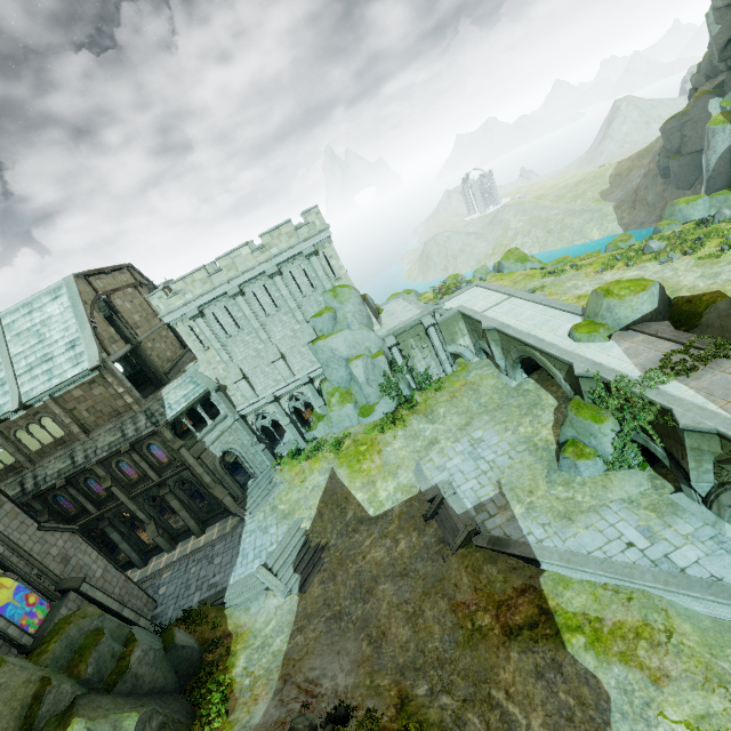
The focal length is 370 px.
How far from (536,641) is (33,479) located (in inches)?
1275

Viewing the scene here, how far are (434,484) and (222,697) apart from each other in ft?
47.8

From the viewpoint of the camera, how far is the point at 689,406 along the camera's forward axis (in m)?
13.2

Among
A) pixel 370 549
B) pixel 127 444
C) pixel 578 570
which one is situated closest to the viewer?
pixel 578 570

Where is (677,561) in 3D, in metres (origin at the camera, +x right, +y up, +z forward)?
(11.75, -7.36, 13.74)

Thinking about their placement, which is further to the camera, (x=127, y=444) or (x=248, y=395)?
(x=248, y=395)

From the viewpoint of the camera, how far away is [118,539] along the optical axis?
27406 mm

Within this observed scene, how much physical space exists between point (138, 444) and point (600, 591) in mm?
28093

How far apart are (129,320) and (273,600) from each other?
24.4 m

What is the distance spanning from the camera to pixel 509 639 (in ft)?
49.0

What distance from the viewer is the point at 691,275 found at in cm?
2827

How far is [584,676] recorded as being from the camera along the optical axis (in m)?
13.2

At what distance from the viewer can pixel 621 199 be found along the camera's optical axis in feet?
204

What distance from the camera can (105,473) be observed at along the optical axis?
2595 centimetres

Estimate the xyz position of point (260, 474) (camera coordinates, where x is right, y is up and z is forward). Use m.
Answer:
(-8.92, -9.31, 31.20)

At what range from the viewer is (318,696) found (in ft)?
52.0

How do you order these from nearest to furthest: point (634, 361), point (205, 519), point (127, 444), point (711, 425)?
1. point (711, 425)
2. point (634, 361)
3. point (127, 444)
4. point (205, 519)

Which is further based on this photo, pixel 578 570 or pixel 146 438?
pixel 146 438

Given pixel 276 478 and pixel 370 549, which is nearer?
pixel 370 549

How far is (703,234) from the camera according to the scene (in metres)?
32.3

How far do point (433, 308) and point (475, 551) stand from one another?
1817 cm

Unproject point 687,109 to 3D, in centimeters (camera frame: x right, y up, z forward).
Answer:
(4415, 3521, 5019)

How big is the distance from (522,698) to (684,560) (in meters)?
7.95
